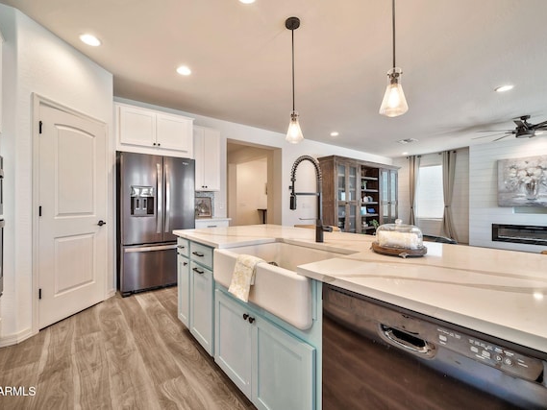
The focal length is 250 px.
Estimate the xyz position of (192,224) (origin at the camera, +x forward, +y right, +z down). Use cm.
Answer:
(335, -109, 26)

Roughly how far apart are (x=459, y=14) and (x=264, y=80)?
178 cm

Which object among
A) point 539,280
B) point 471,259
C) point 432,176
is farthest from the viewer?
point 432,176

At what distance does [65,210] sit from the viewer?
2306 mm

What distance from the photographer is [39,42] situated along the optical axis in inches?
81.8

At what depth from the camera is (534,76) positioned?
267 centimetres

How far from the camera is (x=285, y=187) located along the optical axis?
513cm

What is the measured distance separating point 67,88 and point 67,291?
1.89m

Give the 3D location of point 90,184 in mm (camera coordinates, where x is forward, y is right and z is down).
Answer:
(2529, -1855, -206)

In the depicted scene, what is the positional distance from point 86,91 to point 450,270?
129 inches

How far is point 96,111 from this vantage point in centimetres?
262

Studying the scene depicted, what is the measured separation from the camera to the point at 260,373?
3.97 feet

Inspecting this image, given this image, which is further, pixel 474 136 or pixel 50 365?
pixel 474 136

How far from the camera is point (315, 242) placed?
1585mm

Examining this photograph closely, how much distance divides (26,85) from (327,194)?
466cm

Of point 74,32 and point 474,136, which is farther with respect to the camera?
point 474,136

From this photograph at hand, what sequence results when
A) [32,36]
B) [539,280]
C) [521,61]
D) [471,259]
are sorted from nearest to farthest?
[539,280] < [471,259] < [32,36] < [521,61]

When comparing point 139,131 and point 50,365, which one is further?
point 139,131

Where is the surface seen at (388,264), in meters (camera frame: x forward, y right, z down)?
(1.04, 0.48, 0.25)

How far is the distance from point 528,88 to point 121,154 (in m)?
4.82

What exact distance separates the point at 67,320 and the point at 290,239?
223 cm

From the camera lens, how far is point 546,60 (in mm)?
2387

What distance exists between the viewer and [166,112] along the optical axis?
342 cm
